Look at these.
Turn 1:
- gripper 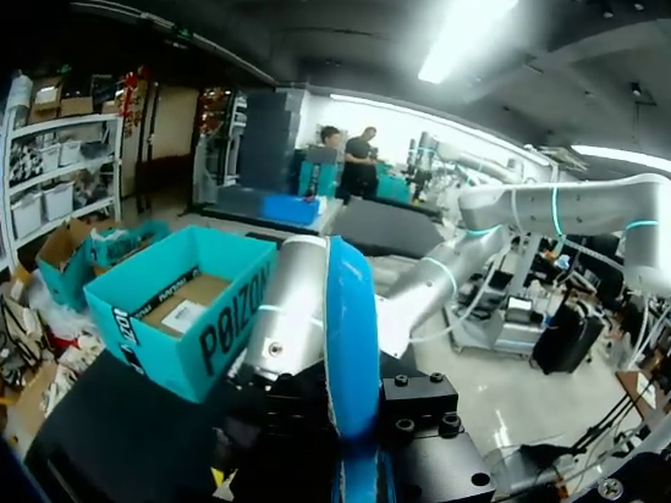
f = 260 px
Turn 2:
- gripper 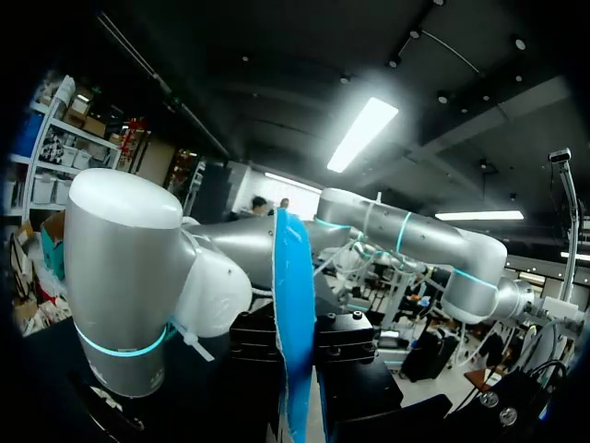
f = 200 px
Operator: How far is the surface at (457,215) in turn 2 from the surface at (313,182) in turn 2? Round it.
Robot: about 335cm
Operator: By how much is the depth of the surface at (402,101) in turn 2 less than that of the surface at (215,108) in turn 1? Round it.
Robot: 151cm
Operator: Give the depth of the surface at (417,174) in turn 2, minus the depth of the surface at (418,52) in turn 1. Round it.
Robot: 54cm
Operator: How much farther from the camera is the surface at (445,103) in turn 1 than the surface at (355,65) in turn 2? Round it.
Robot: 215cm
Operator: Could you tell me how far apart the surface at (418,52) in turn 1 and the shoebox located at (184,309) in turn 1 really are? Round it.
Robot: about 347cm
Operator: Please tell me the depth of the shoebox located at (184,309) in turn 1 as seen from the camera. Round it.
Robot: about 57cm
